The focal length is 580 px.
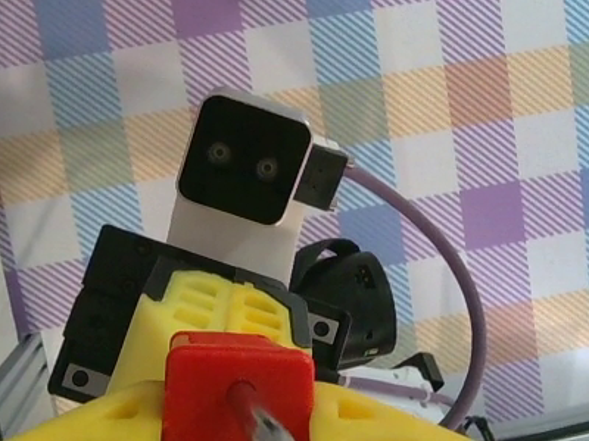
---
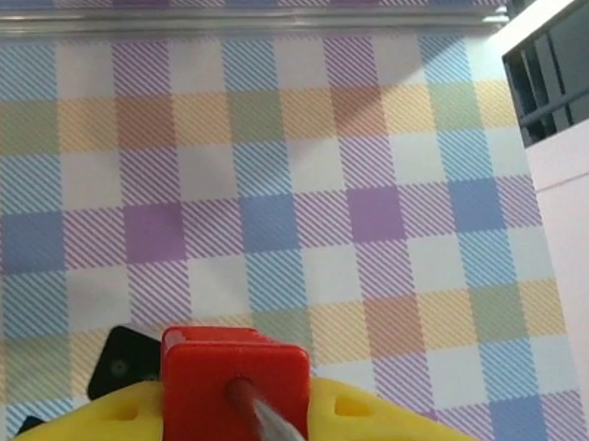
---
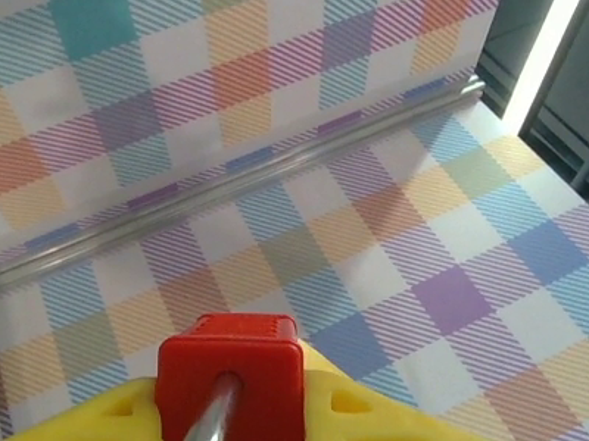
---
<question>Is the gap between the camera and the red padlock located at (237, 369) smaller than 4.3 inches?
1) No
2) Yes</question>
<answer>2</answer>
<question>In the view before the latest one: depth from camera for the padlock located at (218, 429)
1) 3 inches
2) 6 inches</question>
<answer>1</answer>
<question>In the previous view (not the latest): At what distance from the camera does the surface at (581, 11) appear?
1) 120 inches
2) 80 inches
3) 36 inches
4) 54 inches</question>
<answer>1</answer>
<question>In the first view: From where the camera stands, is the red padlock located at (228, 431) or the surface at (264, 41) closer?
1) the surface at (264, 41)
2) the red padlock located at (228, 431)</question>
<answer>2</answer>
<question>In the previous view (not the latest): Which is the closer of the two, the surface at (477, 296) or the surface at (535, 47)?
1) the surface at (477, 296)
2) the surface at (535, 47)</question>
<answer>1</answer>
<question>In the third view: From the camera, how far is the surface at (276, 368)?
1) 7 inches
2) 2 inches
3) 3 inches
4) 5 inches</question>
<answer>3</answer>
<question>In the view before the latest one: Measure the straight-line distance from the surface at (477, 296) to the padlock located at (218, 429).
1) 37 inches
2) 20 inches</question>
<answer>1</answer>
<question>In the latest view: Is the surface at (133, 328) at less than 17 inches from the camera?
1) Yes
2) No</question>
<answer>2</answer>
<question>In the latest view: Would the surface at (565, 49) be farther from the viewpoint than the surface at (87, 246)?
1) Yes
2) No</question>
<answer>1</answer>
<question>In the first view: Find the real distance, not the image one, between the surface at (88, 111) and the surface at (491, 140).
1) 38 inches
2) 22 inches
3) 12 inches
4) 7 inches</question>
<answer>2</answer>
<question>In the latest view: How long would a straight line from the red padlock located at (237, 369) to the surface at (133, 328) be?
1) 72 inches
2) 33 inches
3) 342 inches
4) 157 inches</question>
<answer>2</answer>
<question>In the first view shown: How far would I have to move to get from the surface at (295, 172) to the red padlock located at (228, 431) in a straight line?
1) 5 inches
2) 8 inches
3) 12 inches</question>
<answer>1</answer>
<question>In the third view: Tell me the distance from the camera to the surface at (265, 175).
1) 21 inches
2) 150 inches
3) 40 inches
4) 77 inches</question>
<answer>3</answer>
